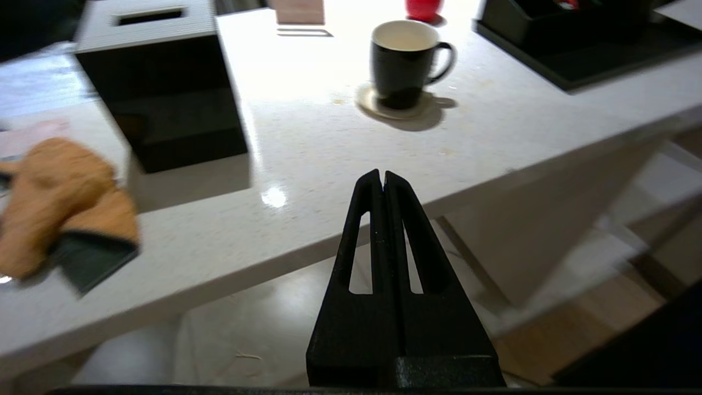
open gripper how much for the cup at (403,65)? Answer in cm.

9.4 centimetres

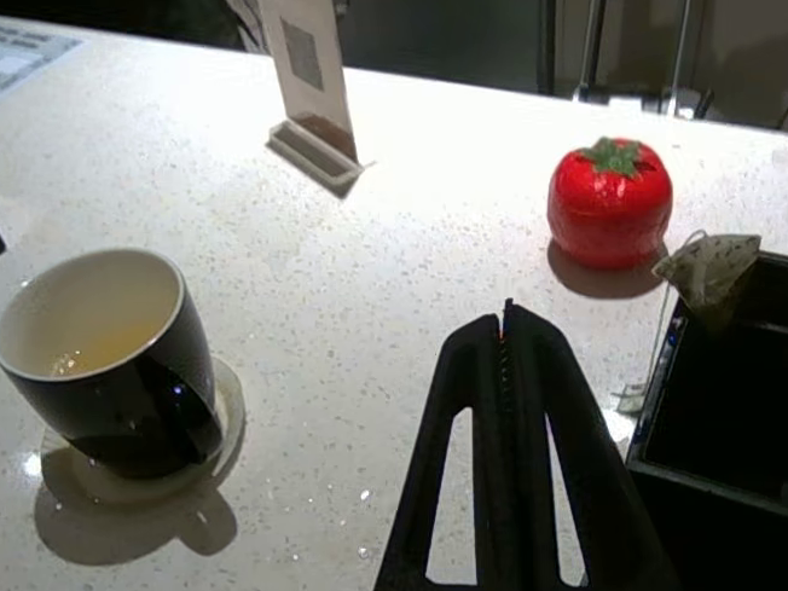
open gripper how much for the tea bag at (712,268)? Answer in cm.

3.9 centimetres

